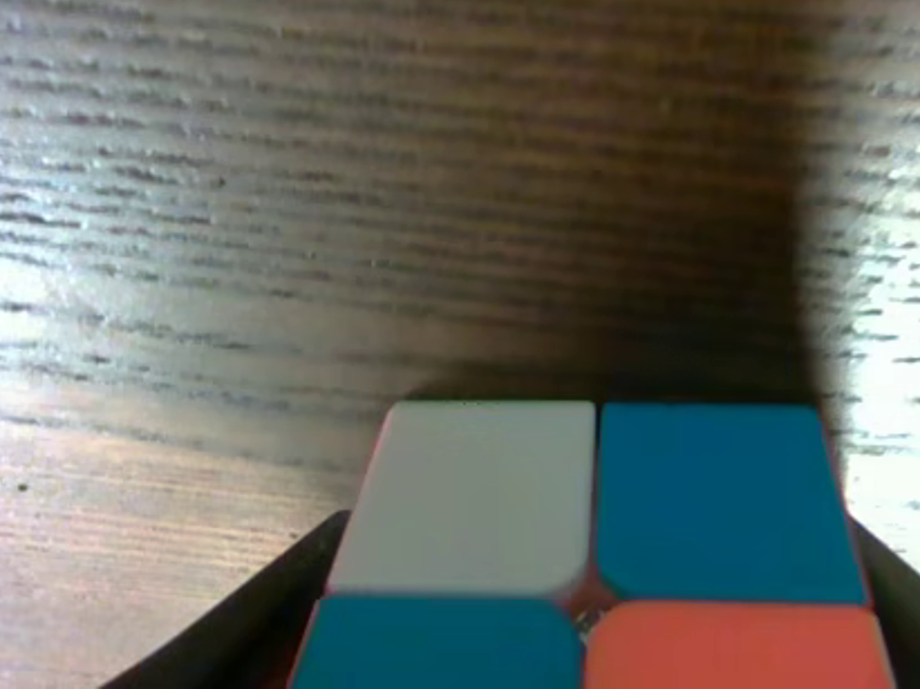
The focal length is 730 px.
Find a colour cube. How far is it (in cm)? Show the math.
Position in the image: (558, 513)
Opposite edges: (341, 544), (851, 544)
Apparent size = 851 - 341 = 510 px
True size ≈ 4.9 cm
Distance from the camera = focal length · true size / apparent size = 730 · 4.9 / 510 = 7.0 cm
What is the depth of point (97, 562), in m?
0.115
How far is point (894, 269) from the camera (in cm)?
7.1
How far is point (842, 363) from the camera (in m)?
0.079
